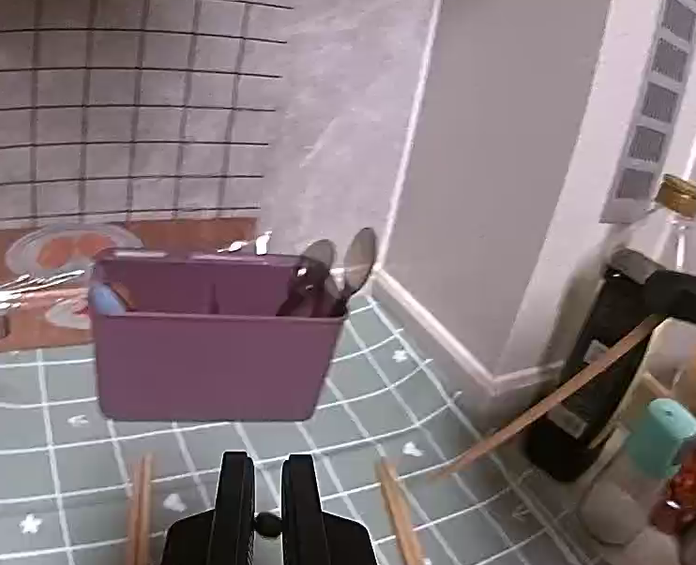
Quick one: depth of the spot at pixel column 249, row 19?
approximately 42.7 centimeters
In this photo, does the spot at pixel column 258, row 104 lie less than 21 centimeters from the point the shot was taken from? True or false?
false
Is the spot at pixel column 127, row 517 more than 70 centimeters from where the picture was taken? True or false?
false
